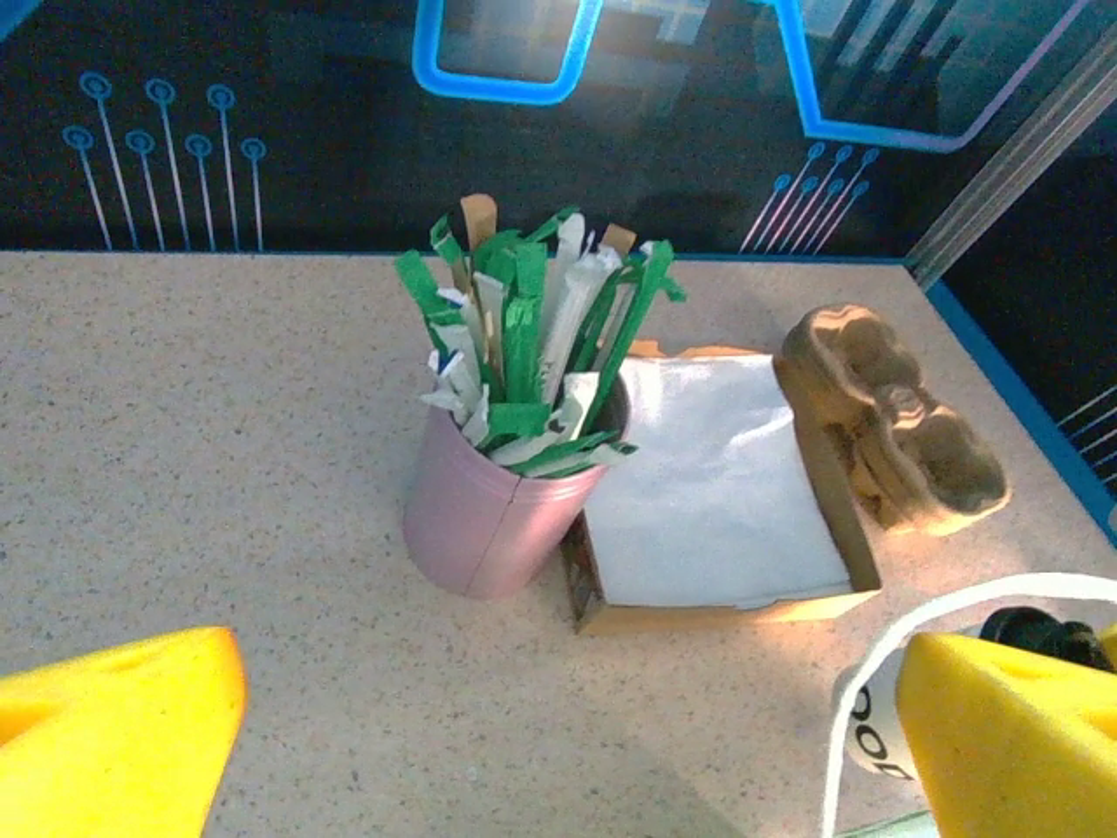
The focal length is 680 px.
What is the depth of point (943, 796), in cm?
8.3
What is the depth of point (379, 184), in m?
0.56
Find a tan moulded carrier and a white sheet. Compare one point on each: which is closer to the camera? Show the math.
Tan moulded carrier: pixel (936, 463), depth ≈ 58.1 cm
White sheet: pixel (707, 519), depth ≈ 49.3 cm
Depths: 49.3 < 58.1
Closer: white sheet
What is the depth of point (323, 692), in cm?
38.4
